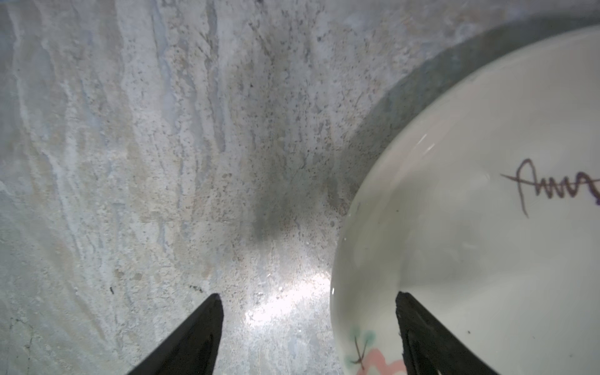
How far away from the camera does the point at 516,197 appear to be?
95 mm

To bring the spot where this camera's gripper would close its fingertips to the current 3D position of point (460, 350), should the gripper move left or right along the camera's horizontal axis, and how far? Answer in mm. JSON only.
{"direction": "right", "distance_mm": 47}

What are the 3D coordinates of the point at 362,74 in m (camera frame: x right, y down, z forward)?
(0.025, -0.048, 0.099)

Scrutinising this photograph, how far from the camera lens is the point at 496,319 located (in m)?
0.109

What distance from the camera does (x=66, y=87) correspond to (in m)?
0.117

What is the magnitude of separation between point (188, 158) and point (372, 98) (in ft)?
0.329

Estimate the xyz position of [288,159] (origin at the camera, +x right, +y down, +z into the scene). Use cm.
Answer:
(-1.0, -1.2, 10.9)

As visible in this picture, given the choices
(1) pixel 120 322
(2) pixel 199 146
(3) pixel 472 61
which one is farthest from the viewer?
(1) pixel 120 322

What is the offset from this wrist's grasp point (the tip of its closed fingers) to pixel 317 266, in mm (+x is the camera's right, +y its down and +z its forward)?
(6, -8, 22)

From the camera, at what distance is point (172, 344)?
6.5 centimetres

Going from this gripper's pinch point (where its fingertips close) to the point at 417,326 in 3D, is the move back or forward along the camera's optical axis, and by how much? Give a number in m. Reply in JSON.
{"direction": "back", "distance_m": 0.019}

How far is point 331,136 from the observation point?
0.105m

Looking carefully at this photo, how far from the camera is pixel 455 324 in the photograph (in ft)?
0.365

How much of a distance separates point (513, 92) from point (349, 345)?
122 millimetres

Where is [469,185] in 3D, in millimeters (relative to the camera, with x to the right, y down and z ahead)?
(73, 0, 96)

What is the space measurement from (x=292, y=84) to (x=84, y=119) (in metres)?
0.120

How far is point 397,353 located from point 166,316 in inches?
5.43

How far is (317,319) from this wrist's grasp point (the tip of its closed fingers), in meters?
0.036

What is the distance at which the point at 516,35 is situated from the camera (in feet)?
0.296

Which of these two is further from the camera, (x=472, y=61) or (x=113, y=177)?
(x=113, y=177)

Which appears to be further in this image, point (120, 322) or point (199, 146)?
point (120, 322)

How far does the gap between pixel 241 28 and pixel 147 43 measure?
0.168 feet

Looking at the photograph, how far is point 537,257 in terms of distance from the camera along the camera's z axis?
0.326 ft

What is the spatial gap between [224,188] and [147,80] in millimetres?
66

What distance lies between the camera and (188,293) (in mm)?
129

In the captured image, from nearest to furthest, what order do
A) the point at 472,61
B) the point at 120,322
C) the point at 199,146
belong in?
the point at 472,61, the point at 199,146, the point at 120,322
